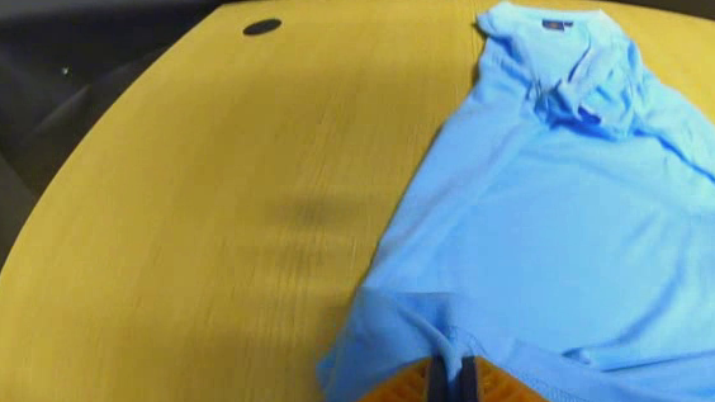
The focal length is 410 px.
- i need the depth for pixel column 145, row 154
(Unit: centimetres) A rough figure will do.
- Roughly 36 cm
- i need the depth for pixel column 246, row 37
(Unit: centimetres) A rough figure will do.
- Roughly 50 cm
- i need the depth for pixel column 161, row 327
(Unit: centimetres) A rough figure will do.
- Roughly 23 cm
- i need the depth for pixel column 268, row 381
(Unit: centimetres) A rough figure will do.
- Roughly 20 cm
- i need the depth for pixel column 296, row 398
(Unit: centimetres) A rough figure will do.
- Roughly 19 cm
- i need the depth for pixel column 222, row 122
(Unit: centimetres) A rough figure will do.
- Roughly 37 cm
